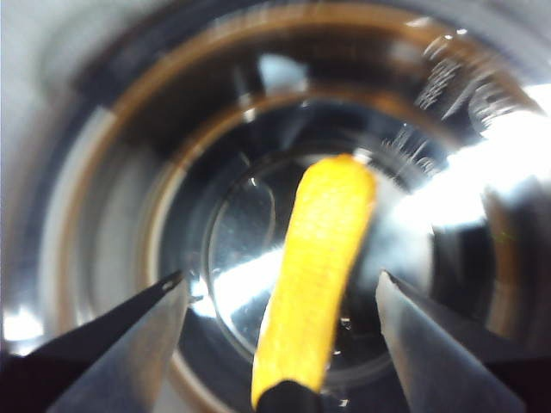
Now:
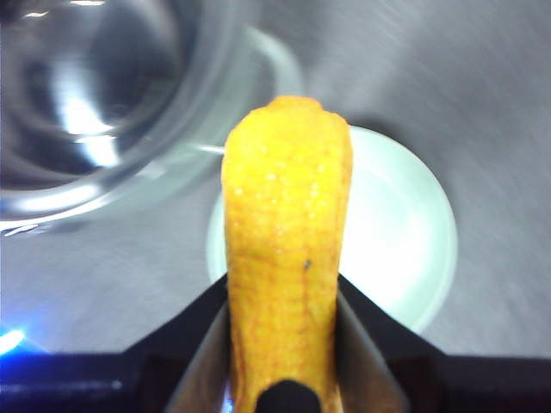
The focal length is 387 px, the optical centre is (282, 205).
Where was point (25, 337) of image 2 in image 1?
out of view
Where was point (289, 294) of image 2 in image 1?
moved
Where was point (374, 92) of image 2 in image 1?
out of view
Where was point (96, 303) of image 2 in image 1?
out of view
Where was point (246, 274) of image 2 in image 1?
moved
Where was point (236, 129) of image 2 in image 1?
moved
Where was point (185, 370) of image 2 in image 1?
on the gripper
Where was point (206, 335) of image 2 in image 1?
on the gripper
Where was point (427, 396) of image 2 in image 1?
on the gripper
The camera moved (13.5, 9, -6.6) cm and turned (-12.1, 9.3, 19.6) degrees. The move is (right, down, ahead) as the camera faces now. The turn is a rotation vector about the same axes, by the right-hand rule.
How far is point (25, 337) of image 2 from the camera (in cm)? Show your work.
Match in image 1: out of view, so can't triangulate
Depth ~ 34.0 cm
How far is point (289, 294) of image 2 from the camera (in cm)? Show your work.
Match in image 1: it moved, so can't triangulate
Depth ~ 9.3 cm
